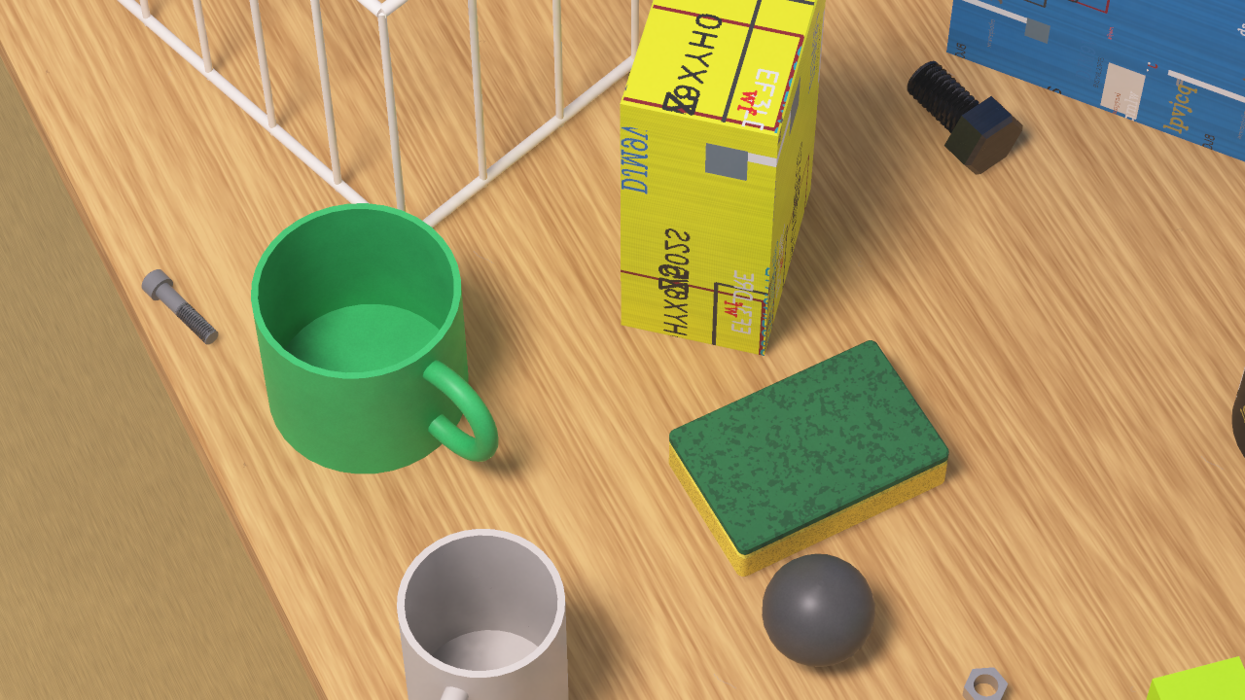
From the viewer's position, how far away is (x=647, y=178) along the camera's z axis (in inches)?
55.01

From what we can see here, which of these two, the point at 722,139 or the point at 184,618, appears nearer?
the point at 722,139

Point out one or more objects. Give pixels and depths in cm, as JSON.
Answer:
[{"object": "sponge", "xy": [807, 457], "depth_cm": 143.2}, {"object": "ball", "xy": [818, 610], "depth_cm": 137.2}]

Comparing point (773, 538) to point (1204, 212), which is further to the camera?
point (1204, 212)

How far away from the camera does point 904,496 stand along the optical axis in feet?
4.74

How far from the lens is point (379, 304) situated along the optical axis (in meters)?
1.50

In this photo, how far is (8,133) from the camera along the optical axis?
2455 millimetres

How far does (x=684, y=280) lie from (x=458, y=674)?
0.761 ft

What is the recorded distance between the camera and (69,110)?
1563 mm

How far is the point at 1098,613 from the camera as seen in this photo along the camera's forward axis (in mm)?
1421

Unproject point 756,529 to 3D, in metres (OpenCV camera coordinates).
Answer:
(0.056, 0.076, 1.413)

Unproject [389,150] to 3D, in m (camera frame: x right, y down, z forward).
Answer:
(-0.108, -0.093, 1.551)

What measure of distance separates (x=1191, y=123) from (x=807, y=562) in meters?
0.31

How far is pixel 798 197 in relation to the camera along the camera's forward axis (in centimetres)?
148.7

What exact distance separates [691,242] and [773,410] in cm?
8.2

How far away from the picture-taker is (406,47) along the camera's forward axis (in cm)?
158.3

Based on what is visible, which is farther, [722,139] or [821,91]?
[821,91]

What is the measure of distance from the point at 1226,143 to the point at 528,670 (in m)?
0.45
